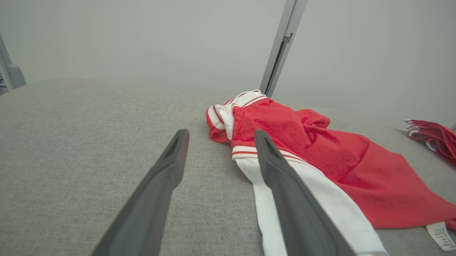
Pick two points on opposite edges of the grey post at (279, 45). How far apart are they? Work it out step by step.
Actual size ≈ 6.6 cm
Endpoints: (273, 43), (289, 49)
Size in pixels = √((289 - 273)² + (49 - 43)²) = 17 px
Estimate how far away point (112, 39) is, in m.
0.594
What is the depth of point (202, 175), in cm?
20.0
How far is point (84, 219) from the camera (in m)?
0.142
